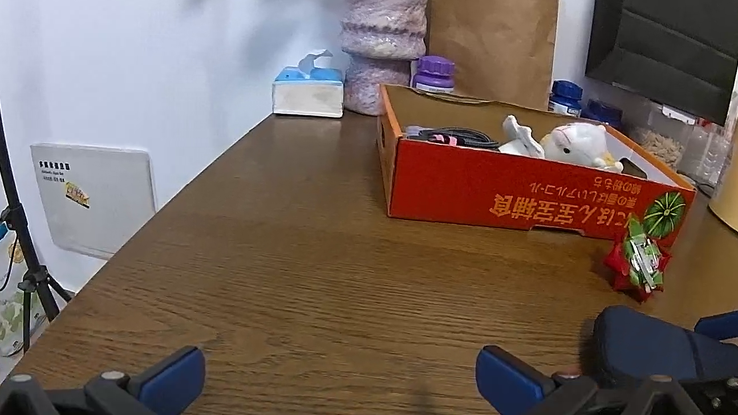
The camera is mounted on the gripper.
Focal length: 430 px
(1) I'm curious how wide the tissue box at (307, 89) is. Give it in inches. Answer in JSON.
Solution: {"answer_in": 4.0}
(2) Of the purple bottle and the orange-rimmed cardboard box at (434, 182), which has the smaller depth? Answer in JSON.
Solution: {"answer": "orange-rimmed cardboard box"}
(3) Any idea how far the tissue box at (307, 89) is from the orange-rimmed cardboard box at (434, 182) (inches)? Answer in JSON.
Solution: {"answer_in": 12.8}
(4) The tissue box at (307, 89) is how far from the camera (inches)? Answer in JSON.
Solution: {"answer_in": 22.9}
